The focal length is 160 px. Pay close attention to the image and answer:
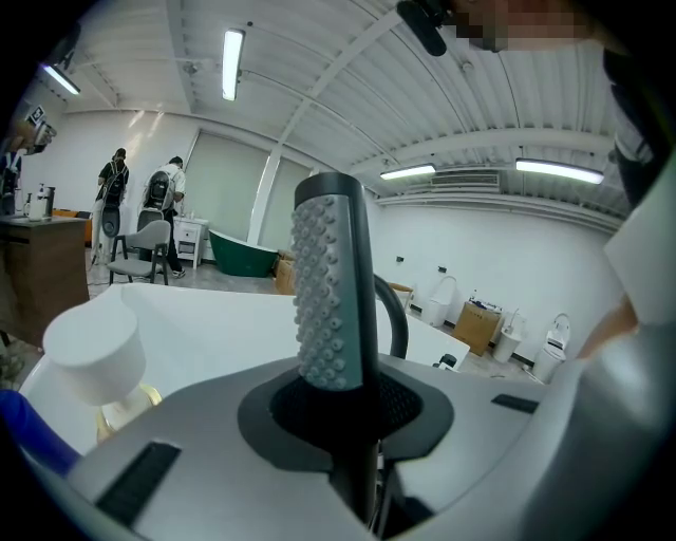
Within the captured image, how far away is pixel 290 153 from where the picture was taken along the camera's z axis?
281.6 cm

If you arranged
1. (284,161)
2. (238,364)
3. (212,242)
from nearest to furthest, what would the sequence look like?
(238,364)
(212,242)
(284,161)

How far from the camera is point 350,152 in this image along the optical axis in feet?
9.194

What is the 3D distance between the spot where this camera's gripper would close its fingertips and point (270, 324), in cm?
64.1

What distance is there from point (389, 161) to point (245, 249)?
9.548ft

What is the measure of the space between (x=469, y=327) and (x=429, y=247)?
6.633 ft

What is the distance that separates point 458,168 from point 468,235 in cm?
136.3

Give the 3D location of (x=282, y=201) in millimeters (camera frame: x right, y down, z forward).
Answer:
(-1283, -1563, 3128)

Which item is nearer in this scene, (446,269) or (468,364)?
(468,364)

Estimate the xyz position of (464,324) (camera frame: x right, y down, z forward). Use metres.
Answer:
(1.805, 0.754, 1.981)

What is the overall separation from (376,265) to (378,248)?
0.499 metres

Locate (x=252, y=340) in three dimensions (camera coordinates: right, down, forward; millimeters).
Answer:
(-353, 263, 555)

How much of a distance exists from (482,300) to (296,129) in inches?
185.89

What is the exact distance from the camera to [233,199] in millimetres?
2577

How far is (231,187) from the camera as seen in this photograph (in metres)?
2.492

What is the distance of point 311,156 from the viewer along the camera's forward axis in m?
3.014

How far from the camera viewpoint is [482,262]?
98.04 inches

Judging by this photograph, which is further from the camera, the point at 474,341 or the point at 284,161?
the point at 284,161

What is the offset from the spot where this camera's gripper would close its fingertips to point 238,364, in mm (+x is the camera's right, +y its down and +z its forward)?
(-392, 278, 372)

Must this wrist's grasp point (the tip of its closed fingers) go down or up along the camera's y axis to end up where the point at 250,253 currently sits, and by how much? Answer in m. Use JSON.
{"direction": "up", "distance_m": 0.397}

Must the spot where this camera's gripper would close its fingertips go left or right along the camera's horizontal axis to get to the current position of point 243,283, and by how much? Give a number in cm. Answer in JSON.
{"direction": "left", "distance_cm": 150.8}

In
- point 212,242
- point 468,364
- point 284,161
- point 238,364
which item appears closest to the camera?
point 238,364

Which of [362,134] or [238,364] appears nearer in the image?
[238,364]

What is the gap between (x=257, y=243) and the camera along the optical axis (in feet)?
9.769

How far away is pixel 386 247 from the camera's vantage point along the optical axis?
171.49 inches

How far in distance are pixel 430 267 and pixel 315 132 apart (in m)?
3.626

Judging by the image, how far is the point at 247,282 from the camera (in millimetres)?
2287
